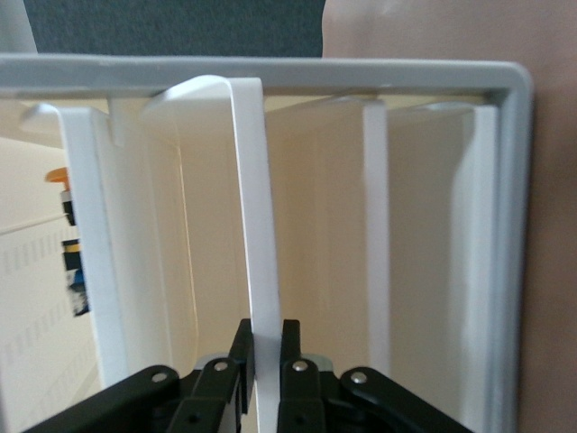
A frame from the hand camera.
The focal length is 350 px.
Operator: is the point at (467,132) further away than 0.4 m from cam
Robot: no
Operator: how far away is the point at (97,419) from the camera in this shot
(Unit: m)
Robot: The point at (97,419) sits about 0.091 m away.
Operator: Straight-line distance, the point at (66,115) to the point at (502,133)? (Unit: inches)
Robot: It comes to 8.3 in.
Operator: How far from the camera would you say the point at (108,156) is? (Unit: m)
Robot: Maybe 0.155 m.
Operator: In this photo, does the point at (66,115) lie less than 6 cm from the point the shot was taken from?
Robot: no
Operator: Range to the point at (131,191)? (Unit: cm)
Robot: Approximately 18.6 cm.
